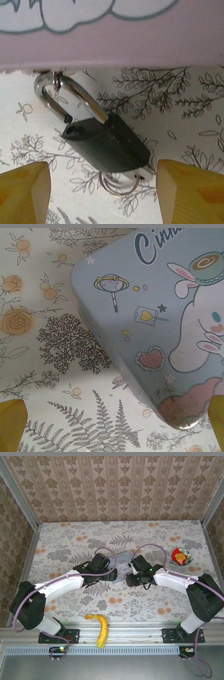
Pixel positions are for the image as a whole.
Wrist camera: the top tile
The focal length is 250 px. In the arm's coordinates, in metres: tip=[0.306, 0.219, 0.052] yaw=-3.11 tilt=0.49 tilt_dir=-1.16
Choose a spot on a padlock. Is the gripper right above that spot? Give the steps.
Padlock: pixel (108, 143)
Where the gripper would land: (109, 159)
Offset right in the image ≈ -0.001 m
Offset up in the image ≈ 0.008 m
Image right, in the arm's axes = (cos(yaw), sin(yaw)) = (cos(-3.11), sin(-3.11)) = (-1.000, -0.032)
Image up, in the arm's axes = (-sin(yaw), cos(yaw)) = (0.032, -1.000)
Move = offset right × image right + offset up × image up = -0.001 × (-1.000, -0.032) + 0.008 × (0.032, -1.000) = (0.001, -0.008) m
New position = tip + move = (0.306, 0.219) + (0.001, -0.008) = (0.307, 0.211) m
Distance to move = √(0.001² + (-0.008)²) = 0.008 m
Lined up (within 0.02 m)? 0.008 < 0.02, so yes
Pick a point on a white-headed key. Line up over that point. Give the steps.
White-headed key: pixel (144, 175)
Where the gripper would land: (109, 159)
Offset right in the image ≈ 0.014 m
Offset up in the image ≈ -0.015 m
Image right, in the arm's axes = (cos(yaw), sin(yaw)) = (cos(-3.11), sin(-3.11)) = (-1.000, -0.032)
Image up, in the arm's axes = (-sin(yaw), cos(yaw)) = (0.032, -1.000)
Move = offset right × image right + offset up × image up = 0.014 × (-1.000, -0.032) + (-0.015) × (0.032, -1.000) = (-0.014, 0.015) m
New position = tip + move = (0.306, 0.219) + (-0.014, 0.015) = (0.292, 0.234) m
Distance to move = √((-0.014)² + 0.015²) = 0.021 m
Lined up to begin with (within 0.02 m)? 0.021 ≥ 0.02, so no
